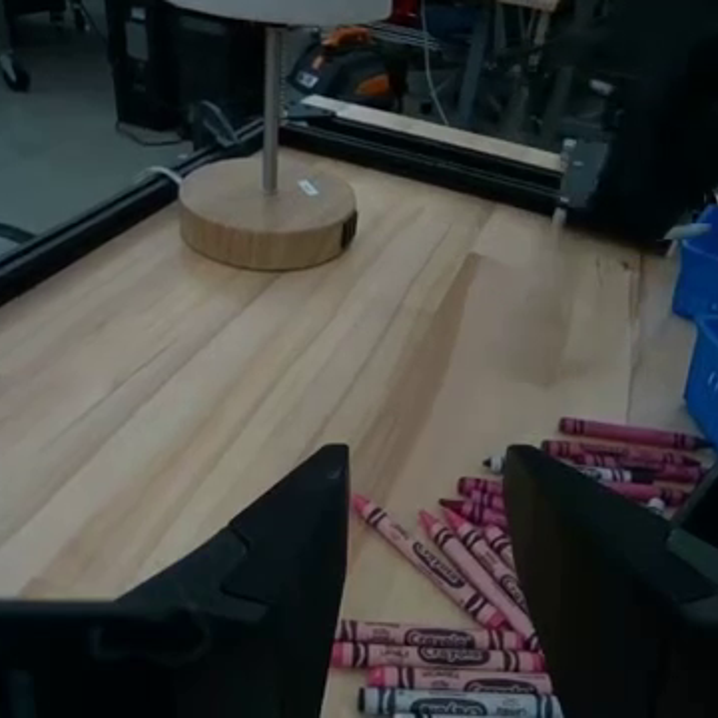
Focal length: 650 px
**If the image were rotated 90 degrees counterclockwise, would the crayon at x=415, y=551 be below or above the lamp at x=274, y=222?**
above

**Holding the gripper still, which way must the lamp at x=274, y=222 be shifted, left or right as the camera sees it, to end up at the gripper?**
right

**In a camera coordinate system whose z axis points into the scene, would the crayon at x=415, y=551 sit at a higher z than the lamp at x=274, y=222?**
no

**First claim: the crayon at x=415, y=551 is not nearer the camera than the lamp at x=274, y=222. Second claim: the lamp at x=274, y=222 is not nearer the camera than the crayon at x=415, y=551. Which is mistaken, the first claim or the second claim?**
the first claim

